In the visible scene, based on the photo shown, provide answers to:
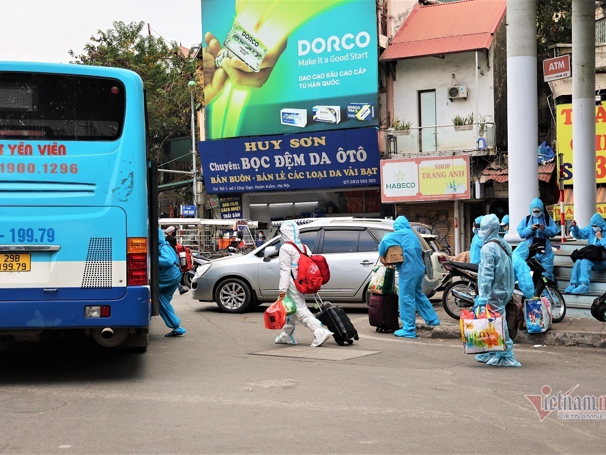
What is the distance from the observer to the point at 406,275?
38.8ft

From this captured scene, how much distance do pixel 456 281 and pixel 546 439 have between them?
8388 millimetres

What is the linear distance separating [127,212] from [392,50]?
2363cm

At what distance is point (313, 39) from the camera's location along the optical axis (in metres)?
30.7

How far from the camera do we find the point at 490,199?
28.4 m

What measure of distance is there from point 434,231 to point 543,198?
4128mm

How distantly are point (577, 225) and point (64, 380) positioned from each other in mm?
12261

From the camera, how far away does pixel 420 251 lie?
473 inches

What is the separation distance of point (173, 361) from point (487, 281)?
3.85 meters

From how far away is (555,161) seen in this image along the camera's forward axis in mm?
26171

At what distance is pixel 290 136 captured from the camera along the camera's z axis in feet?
103

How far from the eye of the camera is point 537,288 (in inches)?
481

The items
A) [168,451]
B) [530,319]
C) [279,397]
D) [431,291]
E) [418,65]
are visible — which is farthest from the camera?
[418,65]

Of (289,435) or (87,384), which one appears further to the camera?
(87,384)

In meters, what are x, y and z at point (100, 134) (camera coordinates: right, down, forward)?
(-2.02, -0.93, 7.88)

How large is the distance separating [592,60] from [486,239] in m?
9.56

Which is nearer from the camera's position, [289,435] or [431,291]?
[289,435]

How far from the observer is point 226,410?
667 cm

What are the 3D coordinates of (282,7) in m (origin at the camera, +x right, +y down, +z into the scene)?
(-0.83, -8.81, 31.44)

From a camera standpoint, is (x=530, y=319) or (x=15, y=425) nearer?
(x=15, y=425)

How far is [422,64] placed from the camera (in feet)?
97.2

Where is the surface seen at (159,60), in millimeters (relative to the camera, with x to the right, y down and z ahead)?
(-7615, -8849, 41779)

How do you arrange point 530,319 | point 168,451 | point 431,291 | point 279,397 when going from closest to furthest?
point 168,451 → point 279,397 → point 530,319 → point 431,291
